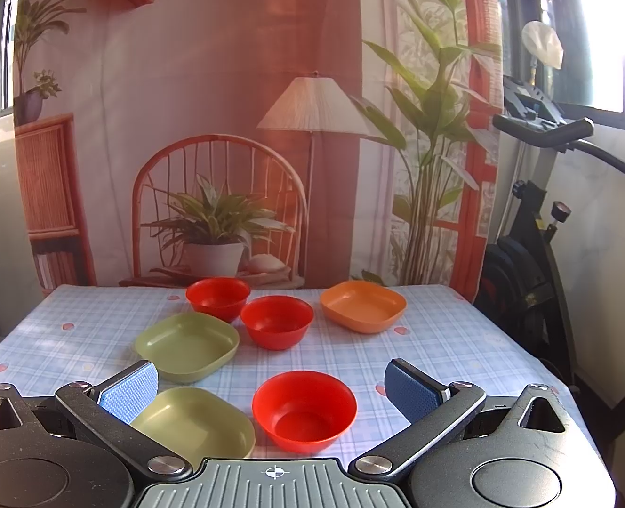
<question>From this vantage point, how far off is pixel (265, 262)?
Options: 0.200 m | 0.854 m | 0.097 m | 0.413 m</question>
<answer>0.854 m</answer>
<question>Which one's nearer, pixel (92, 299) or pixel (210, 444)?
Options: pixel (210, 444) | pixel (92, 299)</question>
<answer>pixel (210, 444)</answer>
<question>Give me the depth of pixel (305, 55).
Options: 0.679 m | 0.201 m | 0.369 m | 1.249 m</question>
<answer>0.679 m</answer>
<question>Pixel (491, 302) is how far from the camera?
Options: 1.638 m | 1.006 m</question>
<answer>1.006 m</answer>
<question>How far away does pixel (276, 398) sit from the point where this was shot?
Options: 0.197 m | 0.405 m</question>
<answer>0.405 m</answer>
